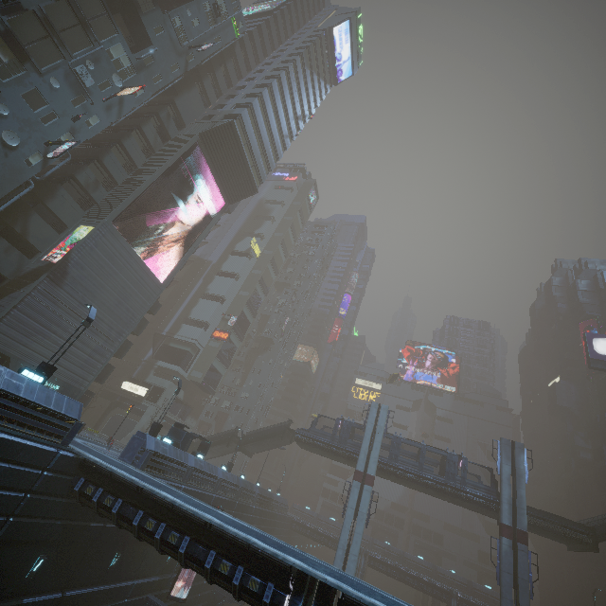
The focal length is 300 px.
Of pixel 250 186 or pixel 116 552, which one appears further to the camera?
pixel 250 186

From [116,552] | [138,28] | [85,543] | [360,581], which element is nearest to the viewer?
[360,581]

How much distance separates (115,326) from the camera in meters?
28.4

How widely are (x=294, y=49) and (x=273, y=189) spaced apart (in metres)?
31.5

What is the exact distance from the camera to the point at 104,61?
25.2m

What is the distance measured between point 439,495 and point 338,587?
29.6 meters

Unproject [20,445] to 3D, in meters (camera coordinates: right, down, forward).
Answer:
(-12.14, 6.12, 13.02)

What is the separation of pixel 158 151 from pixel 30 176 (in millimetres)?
13562

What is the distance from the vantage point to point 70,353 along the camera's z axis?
25078 millimetres

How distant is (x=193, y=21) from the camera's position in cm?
3269

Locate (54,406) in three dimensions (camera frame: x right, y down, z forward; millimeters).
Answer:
(-11991, 5002, 14617)

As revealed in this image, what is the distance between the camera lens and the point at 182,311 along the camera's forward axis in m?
56.8

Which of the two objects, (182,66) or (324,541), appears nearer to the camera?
(182,66)

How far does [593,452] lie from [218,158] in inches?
3372

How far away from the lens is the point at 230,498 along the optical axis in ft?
106

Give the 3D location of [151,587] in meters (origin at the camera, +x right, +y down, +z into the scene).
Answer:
(-11.19, 20.95, 22.31)

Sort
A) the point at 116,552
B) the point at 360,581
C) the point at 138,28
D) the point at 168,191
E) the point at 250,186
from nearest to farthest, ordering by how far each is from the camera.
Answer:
the point at 360,581 → the point at 116,552 → the point at 138,28 → the point at 250,186 → the point at 168,191

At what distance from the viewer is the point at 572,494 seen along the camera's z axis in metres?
64.1

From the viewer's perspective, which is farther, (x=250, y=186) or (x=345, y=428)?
(x=250, y=186)

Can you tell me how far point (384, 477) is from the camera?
37062 mm

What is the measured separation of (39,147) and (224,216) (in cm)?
5268

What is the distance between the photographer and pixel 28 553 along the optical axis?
562 inches

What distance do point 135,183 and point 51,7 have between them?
12.3 metres
